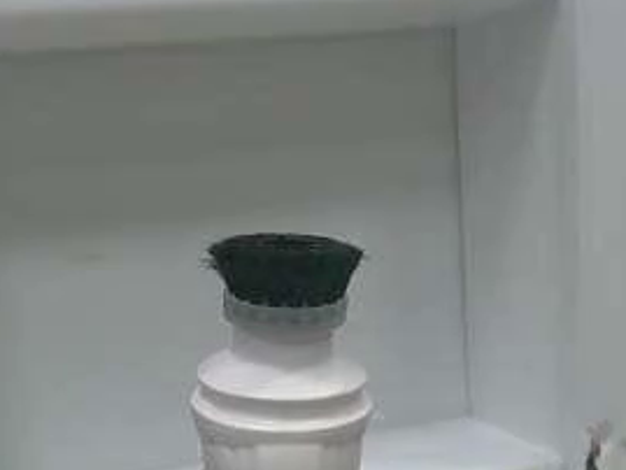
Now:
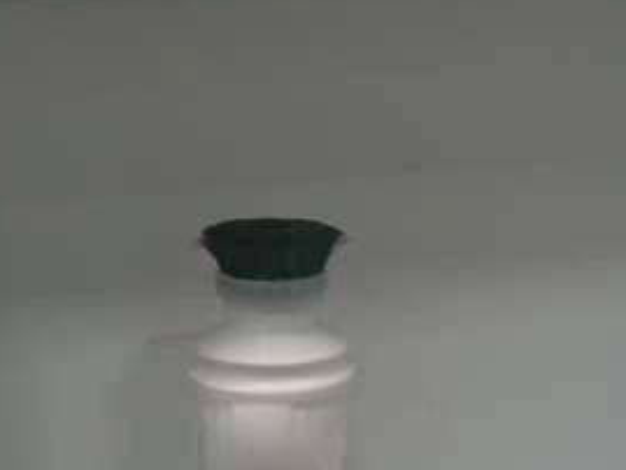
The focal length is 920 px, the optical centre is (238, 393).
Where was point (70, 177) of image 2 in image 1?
[22, 163]
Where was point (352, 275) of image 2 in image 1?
[194, 221]
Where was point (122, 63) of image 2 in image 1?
[51, 96]
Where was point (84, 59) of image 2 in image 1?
[29, 93]
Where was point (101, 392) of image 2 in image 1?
[43, 295]
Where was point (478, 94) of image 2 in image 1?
[262, 112]
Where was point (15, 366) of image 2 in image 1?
out of view
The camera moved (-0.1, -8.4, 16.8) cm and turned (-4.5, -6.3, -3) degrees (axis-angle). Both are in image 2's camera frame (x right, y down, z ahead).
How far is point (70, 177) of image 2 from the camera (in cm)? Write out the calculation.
In image 1: (22, 163)
Lens distortion: small
With the camera's turn undone = (22, 163) rotated by (4.5, 6.3, 3) degrees = (137, 81)
Parallax in y = 81 − 177 = -96 px
Pixels from centre = 81 − 393 = -312 px
Depth = (focal length × move down − pixels from centre × move ahead) ÷ parallax = (920 × (-8.4) − (-312) × 16.8) ÷ (-96) = (-7728 − (-5241.6)) ÷ (-96) = -2486.4 ÷ (-96) = 25.9 cm
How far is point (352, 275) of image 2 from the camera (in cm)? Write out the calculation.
In image 1: (194, 221)
Lens distortion: small
With the camera's turn undone = (194, 221) rotated by (4.5, 6.3, 3) degrees = (307, 145)
Parallax in y = 145 − 275 = -130 px
Pixels from centre = 145 − 393 = -248 px
Depth = (focal length × move down − pixels from centre × move ahead) ÷ parallax = (920 × (-8.4) − (-248) × 16.8) ÷ (-130) = (-7728 − (-4166.4)) ÷ (-130) = -3561.6 ÷ (-130) = 27.4 cm
